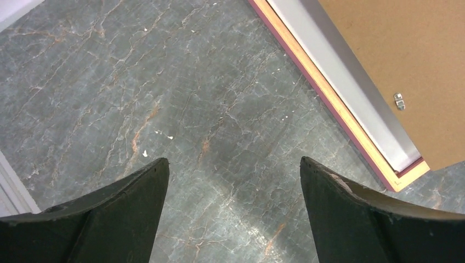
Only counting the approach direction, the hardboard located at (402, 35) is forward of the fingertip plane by 0.180 m.
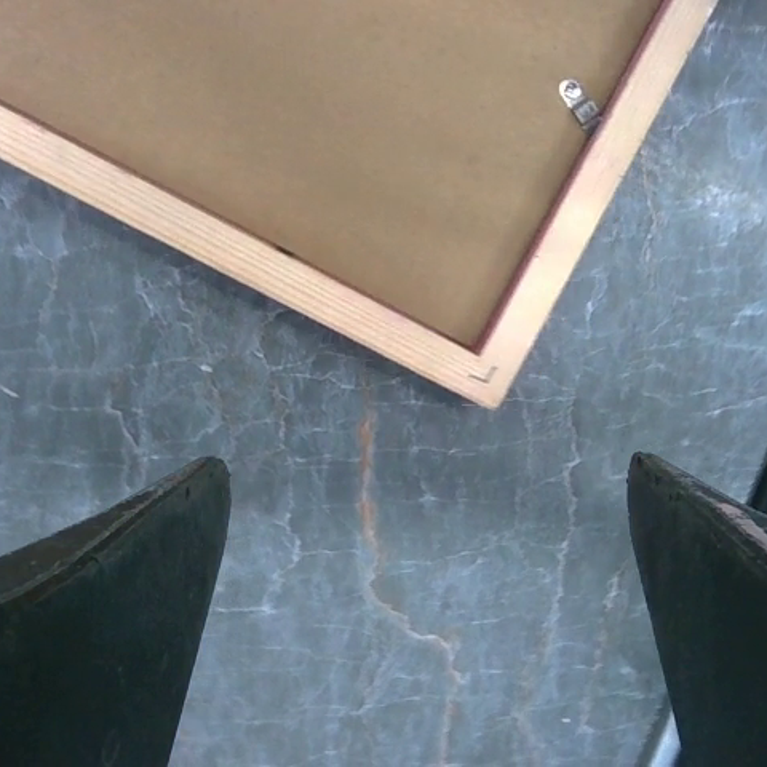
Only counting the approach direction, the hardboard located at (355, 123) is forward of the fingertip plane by 0.146 m.
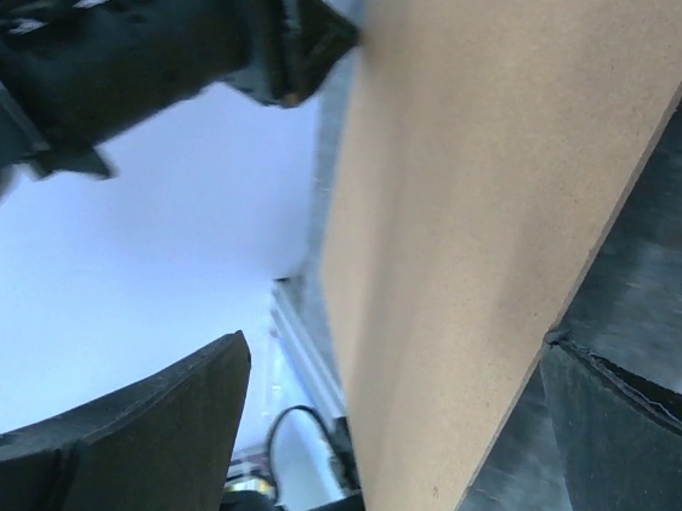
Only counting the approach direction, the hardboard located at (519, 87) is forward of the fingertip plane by 0.081 m.
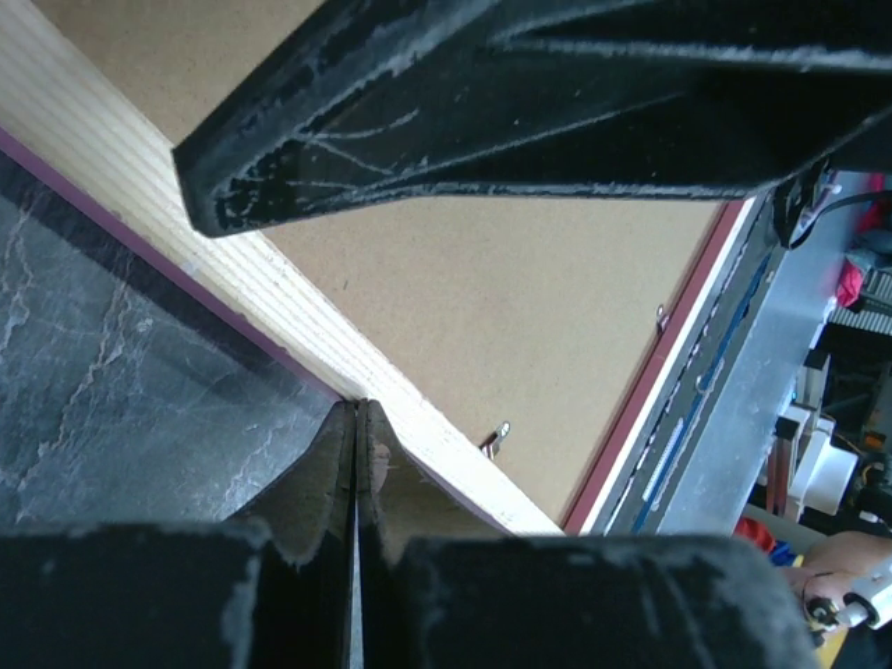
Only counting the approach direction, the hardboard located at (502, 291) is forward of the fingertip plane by 0.057 m.
